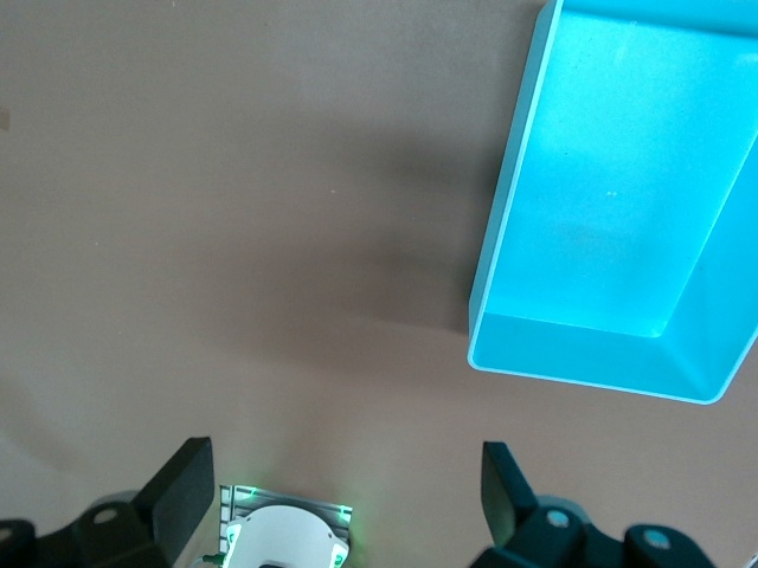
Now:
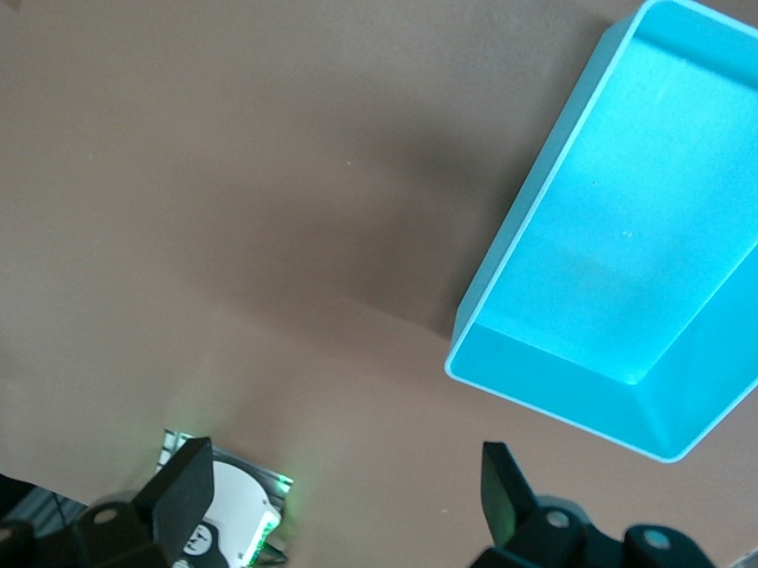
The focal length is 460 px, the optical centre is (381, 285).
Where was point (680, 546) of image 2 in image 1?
on the gripper
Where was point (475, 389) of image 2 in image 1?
[505, 378]
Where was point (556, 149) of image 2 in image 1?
[519, 131]
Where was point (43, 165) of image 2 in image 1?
[56, 261]
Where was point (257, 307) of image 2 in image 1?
[280, 346]
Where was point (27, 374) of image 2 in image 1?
[81, 461]
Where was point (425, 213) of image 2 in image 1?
[415, 220]
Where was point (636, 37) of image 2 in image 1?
[566, 10]
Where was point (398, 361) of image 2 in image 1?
[425, 367]
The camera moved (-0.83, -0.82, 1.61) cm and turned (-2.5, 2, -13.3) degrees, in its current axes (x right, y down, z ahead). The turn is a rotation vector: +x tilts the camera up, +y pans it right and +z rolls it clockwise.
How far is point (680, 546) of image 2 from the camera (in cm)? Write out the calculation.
Same point in image 1: it moves with the camera, so can't triangulate
Estimated depth: about 9.3 cm
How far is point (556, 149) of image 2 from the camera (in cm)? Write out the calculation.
Same point in image 1: (519, 131)
Lens distortion: small
With the camera's turn undone = (519, 131) rotated by (2.5, -2, 13.3) degrees = (538, 145)
Disparity in x = 538 - 556 = -18 px
Pixels from centre = 538 - 381 = 157 px
Depth = (focal length * move right - pixels from centre * move ahead) / disparity = (460 * (-0.83) - 157 * 1.61) / (-18) = (-381.8 - 252.77) / (-18) = -634.57 / (-18) = 35.3 cm
